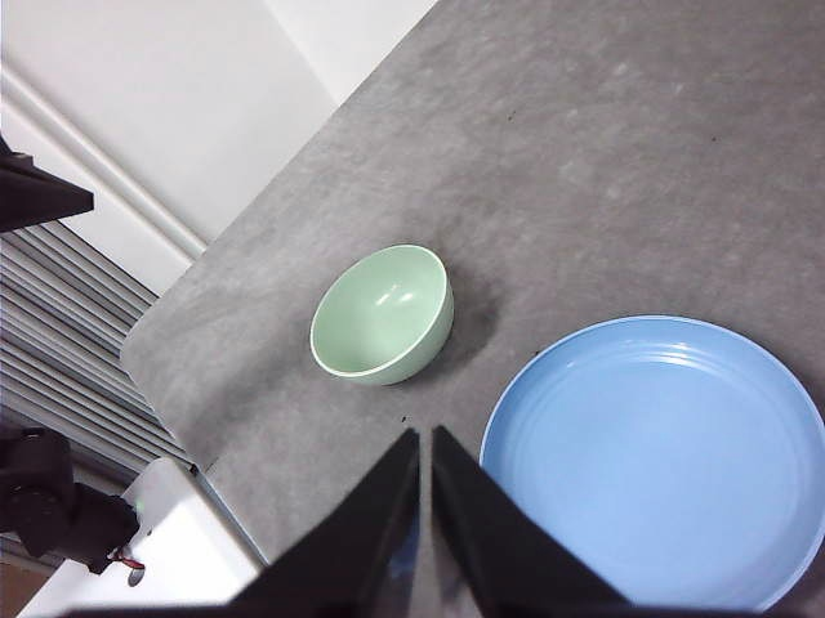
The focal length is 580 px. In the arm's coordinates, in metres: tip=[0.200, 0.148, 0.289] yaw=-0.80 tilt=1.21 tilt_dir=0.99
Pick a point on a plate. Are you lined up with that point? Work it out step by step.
Plate: at (654, 460)
Where the gripper would land, going straight down: below the picture
Gap right in the picture: about 0.020 m
Gap up in the picture: about 0.118 m
Picture right, in the arm's axes = (cos(yaw), sin(yaw)) = (cos(-0.80), sin(-0.80)) = (0.697, -0.717)
Picture up, in the arm's axes = (-sin(yaw), cos(yaw)) = (0.717, 0.697)
Move = gap right * picture right + gap up * picture up = 0.020 * (0.697, -0.717) + 0.118 * (0.717, 0.697) = (0.099, 0.068) m
New position = tip + move = (0.200, 0.148) + (0.099, 0.068) = (0.299, 0.216) m
Distance to move = sqrt(0.099^2 + 0.068^2) = 0.120 m
Lined up (within 0.02 m)? 0.120 >= 0.02, so no
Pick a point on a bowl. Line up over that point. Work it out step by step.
Bowl: at (382, 314)
Where the gripper would land, going straight down: below the picture
Gap right in the picture: about -0.178 m
Gap up in the picture: about 0.322 m
Picture right, in the arm's axes = (cos(yaw), sin(yaw)) = (cos(-0.80), sin(-0.80)) = (0.697, -0.717)
Picture up, in the arm's axes = (-sin(yaw), cos(yaw)) = (0.717, 0.697)
Move = gap right * picture right + gap up * picture up = -0.178 * (0.697, -0.717) + 0.322 * (0.717, 0.697) = (0.107, 0.352) m
New position = tip + move = (0.200, 0.148) + (0.107, 0.352) = (0.307, 0.500) m
Distance to move = sqrt(0.107^2 + 0.352^2) = 0.368 m
Lined up already (within 0.02 m)? 0.368 >= 0.02, so no
